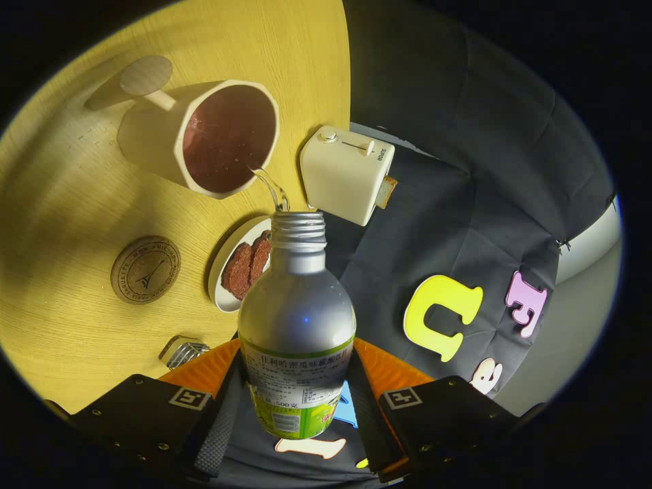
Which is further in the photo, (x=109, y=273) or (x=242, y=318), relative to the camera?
(x=109, y=273)

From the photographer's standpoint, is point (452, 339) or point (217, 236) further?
point (452, 339)

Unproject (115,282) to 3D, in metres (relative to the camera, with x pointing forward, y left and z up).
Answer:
(0.130, 0.187, -0.038)

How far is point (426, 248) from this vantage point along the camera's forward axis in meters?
0.708

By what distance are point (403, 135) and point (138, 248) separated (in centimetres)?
100.0

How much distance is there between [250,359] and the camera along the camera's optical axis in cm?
9.4

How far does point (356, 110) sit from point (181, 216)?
912mm

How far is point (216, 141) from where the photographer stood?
14.0cm

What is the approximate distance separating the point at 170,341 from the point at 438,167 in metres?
1.079

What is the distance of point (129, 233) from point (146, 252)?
0.030 m

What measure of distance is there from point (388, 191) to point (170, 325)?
471 mm

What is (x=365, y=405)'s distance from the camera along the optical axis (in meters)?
0.075

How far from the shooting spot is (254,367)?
93mm

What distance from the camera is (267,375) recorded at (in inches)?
3.53

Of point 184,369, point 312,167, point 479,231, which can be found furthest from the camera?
point 479,231

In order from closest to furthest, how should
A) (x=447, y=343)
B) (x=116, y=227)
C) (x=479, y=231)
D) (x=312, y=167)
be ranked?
(x=116, y=227)
(x=312, y=167)
(x=447, y=343)
(x=479, y=231)

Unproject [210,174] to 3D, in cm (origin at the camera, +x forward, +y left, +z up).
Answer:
(12.5, 7.4, 5.4)

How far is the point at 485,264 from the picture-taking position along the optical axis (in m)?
0.698

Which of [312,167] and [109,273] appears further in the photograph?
[312,167]

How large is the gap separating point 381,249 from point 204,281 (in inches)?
21.73

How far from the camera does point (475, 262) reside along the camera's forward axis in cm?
69.9

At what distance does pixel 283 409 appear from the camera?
9.2 cm

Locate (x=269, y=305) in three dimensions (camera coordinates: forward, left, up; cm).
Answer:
(9.0, 2.4, -3.0)
